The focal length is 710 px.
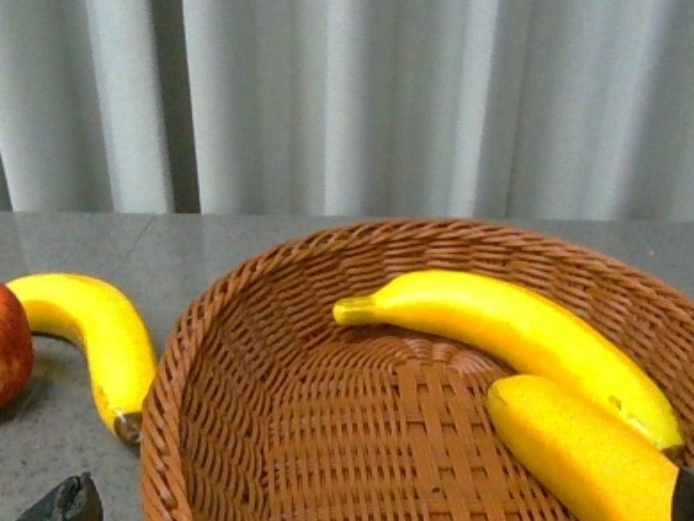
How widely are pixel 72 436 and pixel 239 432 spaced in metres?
0.097

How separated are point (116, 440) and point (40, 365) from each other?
0.091m

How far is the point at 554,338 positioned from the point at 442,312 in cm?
6.5

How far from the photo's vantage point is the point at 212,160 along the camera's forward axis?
632 millimetres

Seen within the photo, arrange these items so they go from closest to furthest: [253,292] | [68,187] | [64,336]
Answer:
[253,292], [64,336], [68,187]

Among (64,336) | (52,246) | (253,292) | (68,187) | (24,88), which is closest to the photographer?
(253,292)

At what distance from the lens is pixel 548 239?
1.363ft

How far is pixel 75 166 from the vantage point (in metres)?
0.660

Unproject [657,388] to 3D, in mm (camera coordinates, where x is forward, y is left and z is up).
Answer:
(320, -139, -58)

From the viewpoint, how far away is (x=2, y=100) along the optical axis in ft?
1.976

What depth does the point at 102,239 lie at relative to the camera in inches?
22.85

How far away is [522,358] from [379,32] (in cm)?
33.5

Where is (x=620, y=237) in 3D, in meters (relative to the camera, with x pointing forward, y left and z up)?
(0.614, -0.230, 0.018)

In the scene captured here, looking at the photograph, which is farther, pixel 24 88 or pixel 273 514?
pixel 24 88

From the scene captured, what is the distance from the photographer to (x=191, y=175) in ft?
2.123

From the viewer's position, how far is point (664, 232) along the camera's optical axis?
0.629 meters

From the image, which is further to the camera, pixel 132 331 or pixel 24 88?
pixel 24 88

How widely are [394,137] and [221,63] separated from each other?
0.538 ft

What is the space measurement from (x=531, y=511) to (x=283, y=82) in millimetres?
446

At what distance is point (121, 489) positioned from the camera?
0.312m

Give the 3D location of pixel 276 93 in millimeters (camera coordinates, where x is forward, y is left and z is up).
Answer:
(635, 62, 145)

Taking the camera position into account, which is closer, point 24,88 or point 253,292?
point 253,292

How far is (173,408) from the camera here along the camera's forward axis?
0.265m
